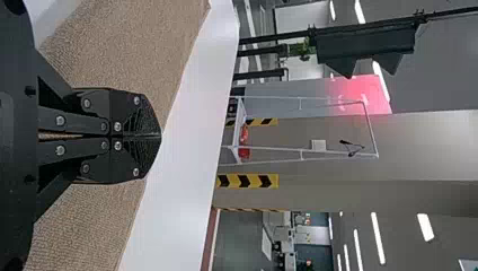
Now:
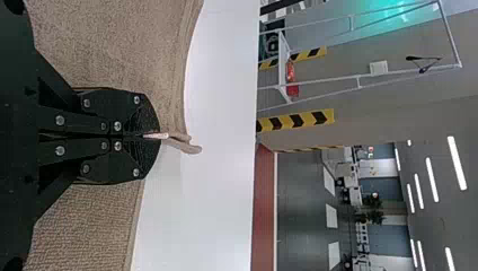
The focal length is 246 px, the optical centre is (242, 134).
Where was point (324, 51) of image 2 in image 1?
[275, 122]
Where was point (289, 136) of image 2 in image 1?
[234, 194]
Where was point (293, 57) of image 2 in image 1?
[248, 122]
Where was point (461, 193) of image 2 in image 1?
[381, 268]
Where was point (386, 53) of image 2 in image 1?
[325, 134]
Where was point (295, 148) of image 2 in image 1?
[239, 207]
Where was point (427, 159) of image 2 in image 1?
[355, 231]
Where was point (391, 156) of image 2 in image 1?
[325, 224]
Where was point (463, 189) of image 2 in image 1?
[382, 263]
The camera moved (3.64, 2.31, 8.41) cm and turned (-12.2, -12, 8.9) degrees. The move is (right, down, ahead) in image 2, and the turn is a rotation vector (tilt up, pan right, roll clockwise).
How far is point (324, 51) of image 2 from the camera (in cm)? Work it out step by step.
In image 1: (275, 122)
Lens distortion: small
Corrected for the turn = (275, 122) rotated by (12.2, 12, -8.9) degrees = (325, 56)
Disparity in y = 56 - 51 = 5 px, too small to triangulate
Depth ~ 217.2 cm
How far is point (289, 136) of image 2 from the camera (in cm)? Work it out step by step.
In image 1: (234, 194)
Lens distortion: small
Corrected for the turn = (234, 194) rotated by (12.2, 12, -8.9) degrees = (291, 138)
Disparity in x = 291 - 289 = 2 px, too small to triangulate
Depth ~ 238.4 cm
